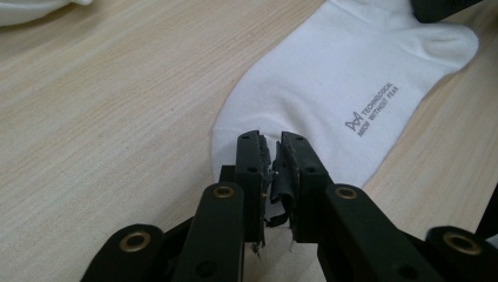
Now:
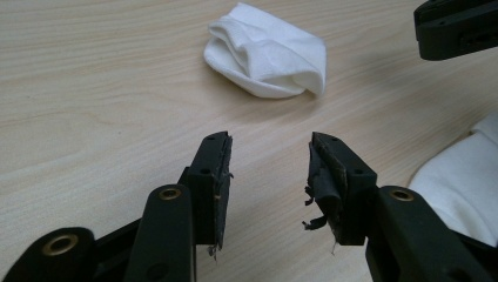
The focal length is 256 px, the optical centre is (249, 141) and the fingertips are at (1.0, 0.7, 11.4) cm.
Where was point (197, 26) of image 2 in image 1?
out of view
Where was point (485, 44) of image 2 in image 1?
out of view
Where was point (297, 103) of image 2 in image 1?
[65, 25]
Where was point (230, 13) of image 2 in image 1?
out of view
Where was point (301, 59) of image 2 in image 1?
out of view
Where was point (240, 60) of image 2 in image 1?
out of view
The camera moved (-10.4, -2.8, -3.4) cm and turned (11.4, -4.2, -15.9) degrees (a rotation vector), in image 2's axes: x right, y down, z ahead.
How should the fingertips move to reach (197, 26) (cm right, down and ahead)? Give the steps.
Match in image 1: out of view, so can't triangulate
Depth ≈ 20.4 cm
Right of the camera = (x − centre x) × depth / focal length = (197 − 249) × 20.4 / 256 = -4.1 cm
Down from the camera = (y − centre y) × depth / focal length = (26 − 141) × 20.4 / 256 = -9.2 cm
From the fingertips = (right, down, depth) − fingertips = (-4.1, -9.2, 20.4) − (1.0, 0.7, 11.4) = (-5.1, -9.9, 9.0) cm
Would the fingertips close on that exact spot? no
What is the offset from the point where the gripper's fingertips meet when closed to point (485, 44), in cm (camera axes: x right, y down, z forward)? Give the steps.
Match in image 1: out of view, so can't triangulate
Depth ≈ 13.9 cm
Right of the camera ≈ 13.0 cm
Down from the camera ≈ -5.3 cm
From the fingertips = (right, down, depth) − fingertips = (13.0, -5.3, 13.9) − (1.0, 0.7, 11.4) = (12.0, -6.0, 2.5) cm
Would the fingertips close on that exact spot? no
